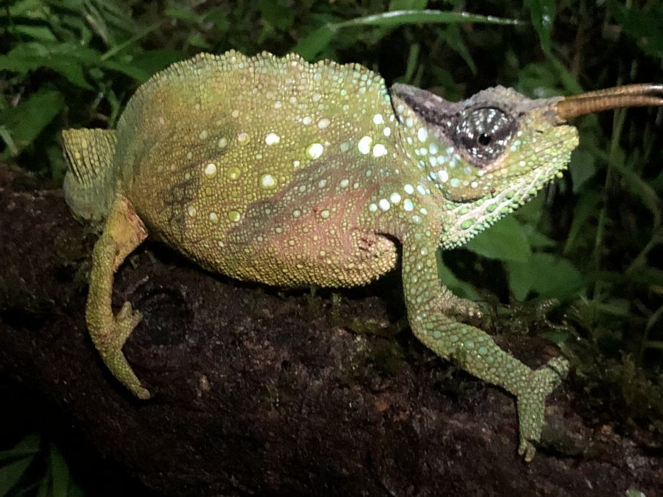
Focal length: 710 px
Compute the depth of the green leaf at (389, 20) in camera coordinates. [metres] 0.187
